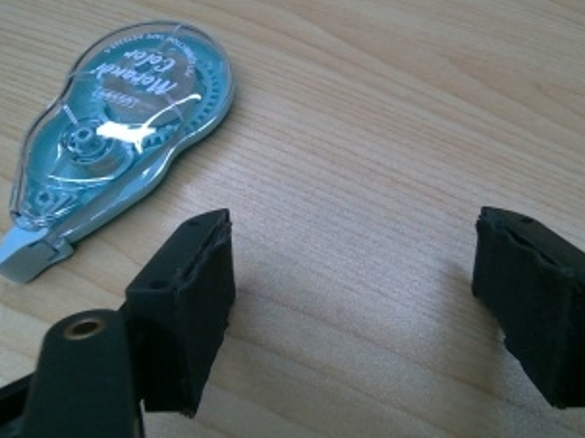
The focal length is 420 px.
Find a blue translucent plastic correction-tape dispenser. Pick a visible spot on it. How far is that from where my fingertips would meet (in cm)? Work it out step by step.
Where the fingertips would meet: at (351, 230), depth ~ 11.2 cm
Blue translucent plastic correction-tape dispenser: at (116, 120), depth ~ 12.2 cm
Ahead = object depth - fingertip depth = 12.2 - 11.2 = 1.0 cm
Right of the fingertips ~ -6.8 cm
Down from the fingertips ~ -3.2 cm
Straight-line distance = sqrt(ahead**2 + right**2 + down**2) = sqrt(1.0**2 + (-6.8)**2 + (-3.2)**2) = 7.6 cm
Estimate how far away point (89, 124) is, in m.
0.121
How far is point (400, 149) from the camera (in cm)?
13.2
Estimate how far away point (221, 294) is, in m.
0.082
